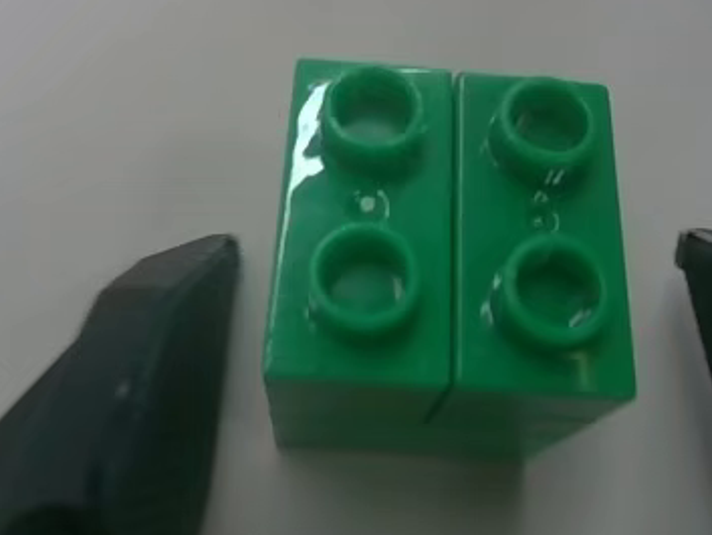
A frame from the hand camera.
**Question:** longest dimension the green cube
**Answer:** 1.6 in

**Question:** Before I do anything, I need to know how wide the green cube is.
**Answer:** 0.7 in

